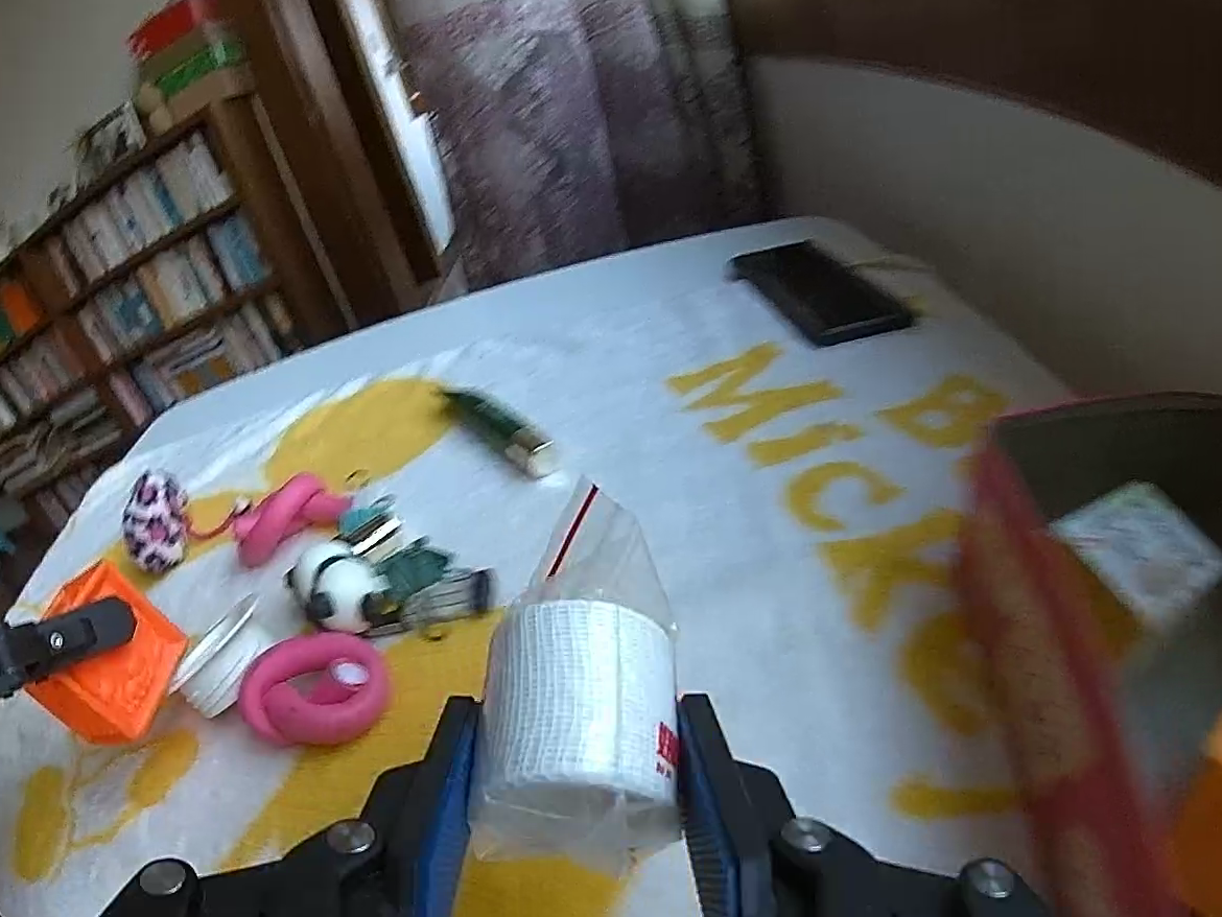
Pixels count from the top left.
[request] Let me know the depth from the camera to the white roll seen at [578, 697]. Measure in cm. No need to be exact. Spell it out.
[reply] Ten centimetres.
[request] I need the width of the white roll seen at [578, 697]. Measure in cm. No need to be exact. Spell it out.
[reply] Three centimetres.
